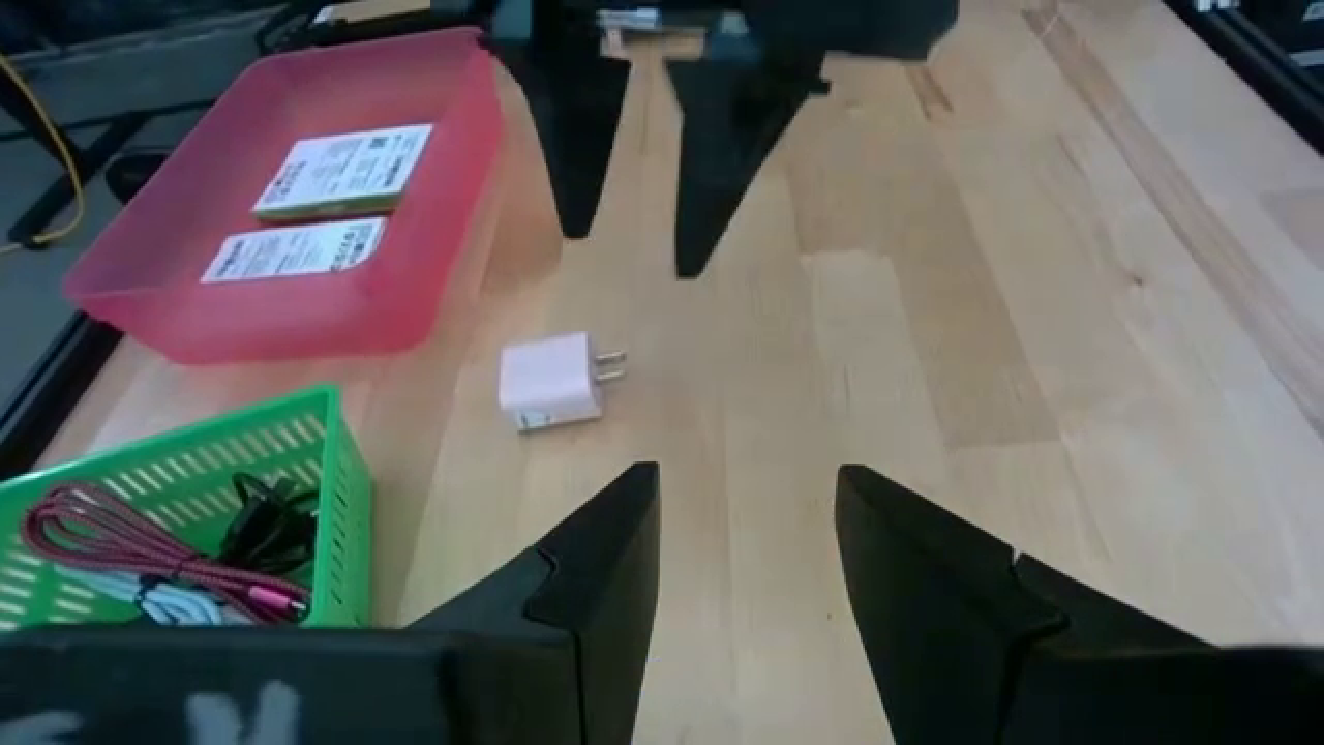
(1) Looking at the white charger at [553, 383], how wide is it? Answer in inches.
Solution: 1.7 in.
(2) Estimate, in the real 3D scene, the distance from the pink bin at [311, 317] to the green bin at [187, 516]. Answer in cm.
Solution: 11.1 cm.
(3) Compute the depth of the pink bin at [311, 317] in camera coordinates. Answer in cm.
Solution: 35.0 cm.
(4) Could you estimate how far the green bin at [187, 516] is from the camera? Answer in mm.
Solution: 307 mm.
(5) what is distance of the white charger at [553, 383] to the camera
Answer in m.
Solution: 0.309 m.
